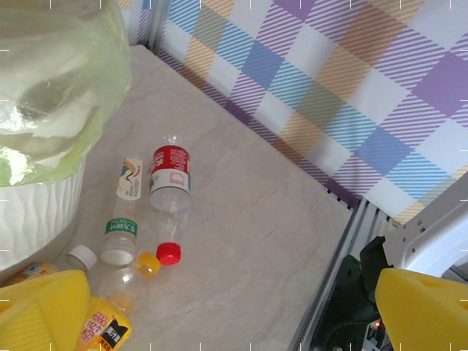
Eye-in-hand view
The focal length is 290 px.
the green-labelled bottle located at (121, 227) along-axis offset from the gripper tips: 230mm
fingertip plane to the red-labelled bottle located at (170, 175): 321mm
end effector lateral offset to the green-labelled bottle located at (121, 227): left: 137mm
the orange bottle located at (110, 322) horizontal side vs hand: left
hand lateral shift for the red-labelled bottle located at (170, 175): left: 90mm
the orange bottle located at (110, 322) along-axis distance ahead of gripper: 120mm
